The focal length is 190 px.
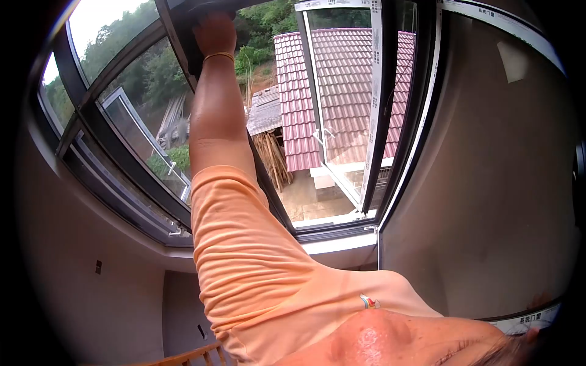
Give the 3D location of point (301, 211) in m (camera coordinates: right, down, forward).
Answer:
(0.059, 1.057, 7.382)

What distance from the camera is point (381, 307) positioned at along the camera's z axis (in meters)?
0.194

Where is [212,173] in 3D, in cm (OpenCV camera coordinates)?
(-9.9, -1.3, 19.4)

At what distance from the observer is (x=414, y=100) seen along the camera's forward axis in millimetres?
499

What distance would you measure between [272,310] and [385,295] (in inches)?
6.57

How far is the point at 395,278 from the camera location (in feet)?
0.832

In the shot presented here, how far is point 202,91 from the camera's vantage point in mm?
241

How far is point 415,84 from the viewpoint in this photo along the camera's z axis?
45.8 centimetres

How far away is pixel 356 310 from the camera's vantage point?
0.175 metres

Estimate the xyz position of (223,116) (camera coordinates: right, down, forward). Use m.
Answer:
(-0.104, -0.092, 0.228)

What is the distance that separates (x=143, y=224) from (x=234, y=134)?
1.335 meters

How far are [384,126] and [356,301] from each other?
0.677m

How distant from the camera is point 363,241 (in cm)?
119.4

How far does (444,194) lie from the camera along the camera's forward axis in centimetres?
60.9

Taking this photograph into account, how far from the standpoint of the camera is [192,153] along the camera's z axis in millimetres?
212
